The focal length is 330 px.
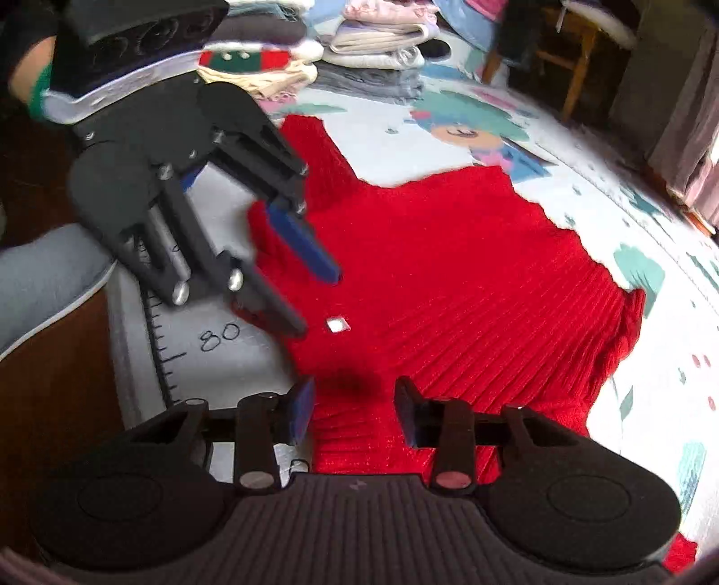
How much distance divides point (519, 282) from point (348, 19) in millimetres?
570

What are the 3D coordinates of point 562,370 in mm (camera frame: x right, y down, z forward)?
(160, 51, 219)

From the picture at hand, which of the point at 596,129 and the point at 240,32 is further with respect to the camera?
the point at 596,129

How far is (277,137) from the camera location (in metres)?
0.17

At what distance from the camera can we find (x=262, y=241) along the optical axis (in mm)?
260

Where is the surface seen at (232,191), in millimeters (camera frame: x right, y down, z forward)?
(-127, -118, 319)

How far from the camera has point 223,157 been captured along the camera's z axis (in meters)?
0.15

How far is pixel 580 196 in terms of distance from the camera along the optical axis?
0.46 metres

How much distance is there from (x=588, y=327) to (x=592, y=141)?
93.4 centimetres

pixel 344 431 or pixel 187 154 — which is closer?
pixel 187 154

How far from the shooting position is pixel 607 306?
0.27 meters

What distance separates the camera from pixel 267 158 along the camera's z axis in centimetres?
17.1

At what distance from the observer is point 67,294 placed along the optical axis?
208 millimetres

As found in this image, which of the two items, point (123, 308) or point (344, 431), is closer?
point (344, 431)

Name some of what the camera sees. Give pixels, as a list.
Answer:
- printed play mat [651, 360]

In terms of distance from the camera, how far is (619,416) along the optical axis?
0.21 meters

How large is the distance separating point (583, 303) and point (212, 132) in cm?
33.1

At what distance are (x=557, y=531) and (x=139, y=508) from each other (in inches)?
2.78
